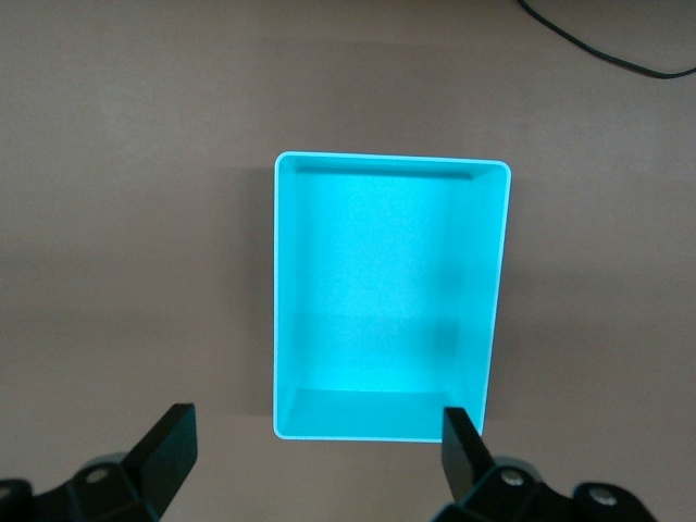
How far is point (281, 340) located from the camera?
42.1 cm

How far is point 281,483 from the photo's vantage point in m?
0.550

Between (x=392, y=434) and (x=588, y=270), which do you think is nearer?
(x=392, y=434)

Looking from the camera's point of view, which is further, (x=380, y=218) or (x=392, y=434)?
(x=380, y=218)

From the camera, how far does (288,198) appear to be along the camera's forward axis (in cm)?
43.8

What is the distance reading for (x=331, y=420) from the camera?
0.466m

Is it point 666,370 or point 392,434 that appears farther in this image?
point 666,370

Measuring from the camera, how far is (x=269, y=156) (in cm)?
47.4

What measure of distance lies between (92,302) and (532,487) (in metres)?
0.534

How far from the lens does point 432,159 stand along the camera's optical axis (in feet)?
1.281

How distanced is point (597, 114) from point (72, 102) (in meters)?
0.586

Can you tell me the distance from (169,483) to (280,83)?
1.394 feet

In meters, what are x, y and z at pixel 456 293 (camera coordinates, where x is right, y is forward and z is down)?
(0.126, 0.505, 0.036)

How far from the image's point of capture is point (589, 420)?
0.540m

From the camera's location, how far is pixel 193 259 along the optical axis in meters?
0.493

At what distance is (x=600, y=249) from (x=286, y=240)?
1.215 ft

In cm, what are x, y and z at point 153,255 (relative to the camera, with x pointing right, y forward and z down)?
(-23.1, 49.1, -0.9)

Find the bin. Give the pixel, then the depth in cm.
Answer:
[389,299], 50.5 cm
